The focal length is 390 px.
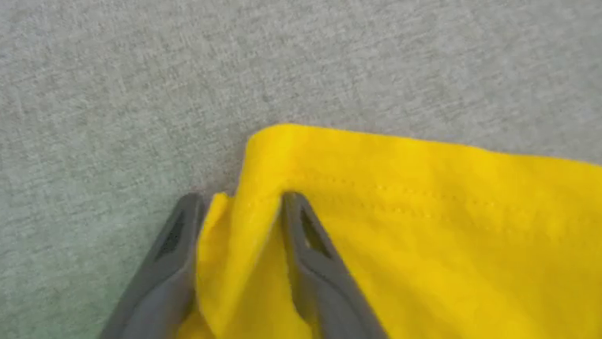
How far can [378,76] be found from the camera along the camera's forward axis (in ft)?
0.294

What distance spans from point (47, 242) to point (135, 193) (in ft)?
0.073

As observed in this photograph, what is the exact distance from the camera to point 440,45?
0.302 ft

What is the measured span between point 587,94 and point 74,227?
0.117 meters

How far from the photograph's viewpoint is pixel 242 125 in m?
0.085

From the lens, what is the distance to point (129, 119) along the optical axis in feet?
0.264

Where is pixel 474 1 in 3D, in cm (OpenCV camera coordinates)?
(3.8, -3.7, 9.3)

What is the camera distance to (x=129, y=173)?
0.080 m

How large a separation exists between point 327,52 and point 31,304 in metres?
0.085

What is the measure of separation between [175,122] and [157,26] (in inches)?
0.89

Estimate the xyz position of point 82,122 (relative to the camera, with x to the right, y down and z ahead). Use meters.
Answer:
(-0.048, -0.011, 0.079)

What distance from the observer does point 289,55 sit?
8.7 centimetres

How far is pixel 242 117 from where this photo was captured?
3.33 inches

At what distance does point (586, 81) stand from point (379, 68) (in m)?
0.046

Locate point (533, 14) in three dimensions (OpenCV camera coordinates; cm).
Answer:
(5.1, -3.4, 9.5)

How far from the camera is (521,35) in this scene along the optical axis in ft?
0.309

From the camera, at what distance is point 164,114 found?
0.082m
